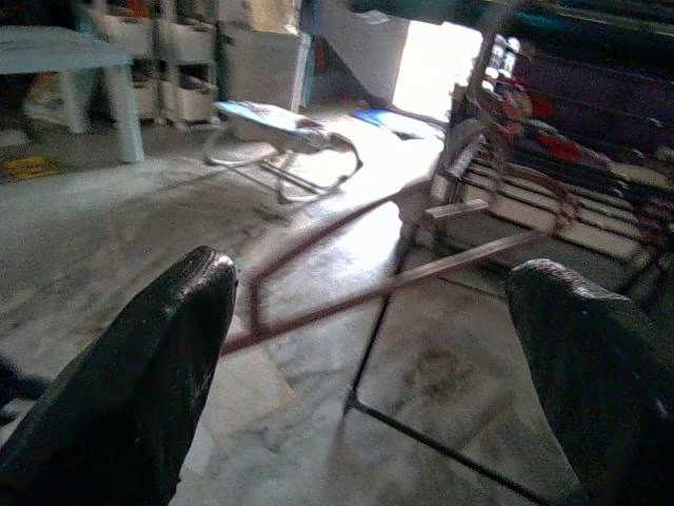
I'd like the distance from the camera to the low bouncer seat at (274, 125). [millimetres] Around 1468 mm.
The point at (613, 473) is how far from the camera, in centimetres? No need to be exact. Around 7 cm.
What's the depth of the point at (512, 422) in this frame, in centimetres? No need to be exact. Around 98 cm.
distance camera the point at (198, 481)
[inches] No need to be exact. Around 31 in.
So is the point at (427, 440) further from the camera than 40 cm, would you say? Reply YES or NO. YES.
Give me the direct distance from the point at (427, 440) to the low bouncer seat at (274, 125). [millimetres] Around 1083 mm.
